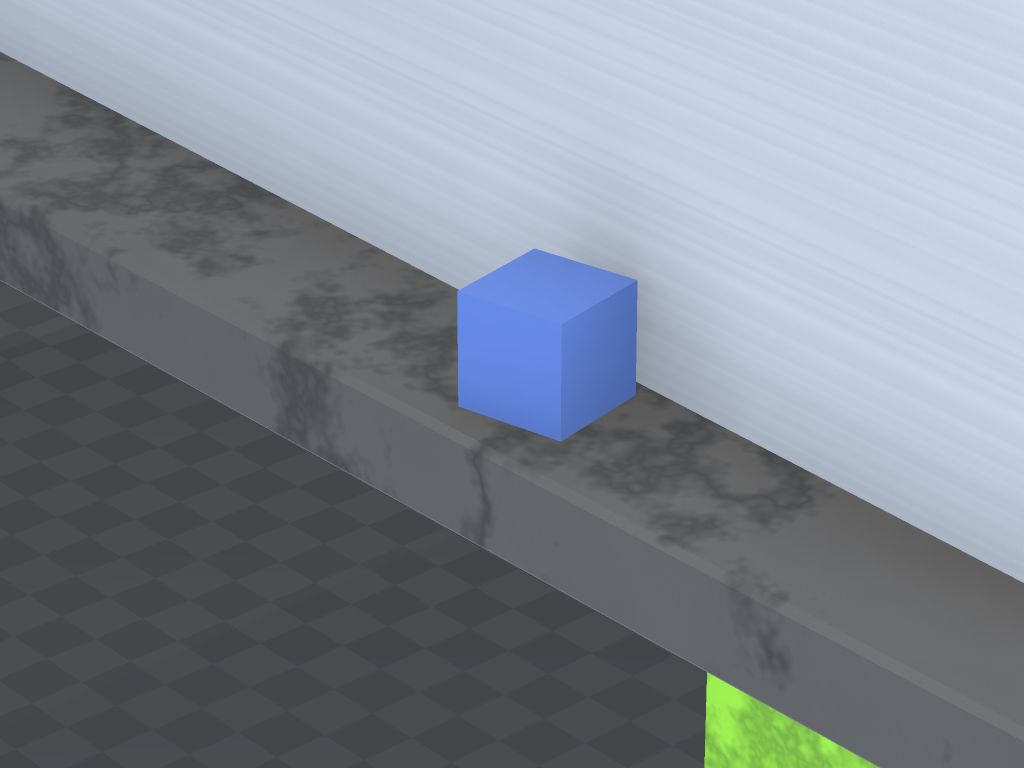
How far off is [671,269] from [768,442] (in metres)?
0.051

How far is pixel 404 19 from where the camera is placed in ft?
3.053

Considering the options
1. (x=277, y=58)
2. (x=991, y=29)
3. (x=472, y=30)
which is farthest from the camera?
(x=277, y=58)

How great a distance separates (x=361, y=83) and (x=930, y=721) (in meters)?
0.281

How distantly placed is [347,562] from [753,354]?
4.947 feet

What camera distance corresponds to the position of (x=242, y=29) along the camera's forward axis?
3.263 feet

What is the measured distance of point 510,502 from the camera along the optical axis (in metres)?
0.860

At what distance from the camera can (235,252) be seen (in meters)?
0.970

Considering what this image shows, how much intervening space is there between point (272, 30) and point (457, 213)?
8.9cm

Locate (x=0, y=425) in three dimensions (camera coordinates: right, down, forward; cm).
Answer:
(-37.5, 3.0, 253.1)

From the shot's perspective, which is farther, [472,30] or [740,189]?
[472,30]

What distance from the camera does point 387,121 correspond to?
3.119 feet

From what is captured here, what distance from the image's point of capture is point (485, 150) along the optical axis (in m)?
0.919

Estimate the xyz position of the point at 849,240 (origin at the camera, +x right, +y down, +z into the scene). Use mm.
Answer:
(80, -34, 815)

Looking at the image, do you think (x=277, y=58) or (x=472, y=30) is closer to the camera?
(x=472, y=30)

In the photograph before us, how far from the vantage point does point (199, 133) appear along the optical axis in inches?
40.53

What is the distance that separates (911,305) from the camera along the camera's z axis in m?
0.805

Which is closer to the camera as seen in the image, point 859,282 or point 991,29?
point 991,29

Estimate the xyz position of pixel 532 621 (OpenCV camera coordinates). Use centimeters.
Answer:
(1.4, 15.7, 227.7)

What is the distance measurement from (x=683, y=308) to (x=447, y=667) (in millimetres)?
1370

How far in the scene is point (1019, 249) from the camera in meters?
0.771

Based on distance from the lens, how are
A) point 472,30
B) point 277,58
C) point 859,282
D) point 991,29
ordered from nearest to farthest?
point 991,29
point 859,282
point 472,30
point 277,58

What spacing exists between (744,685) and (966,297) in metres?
0.106
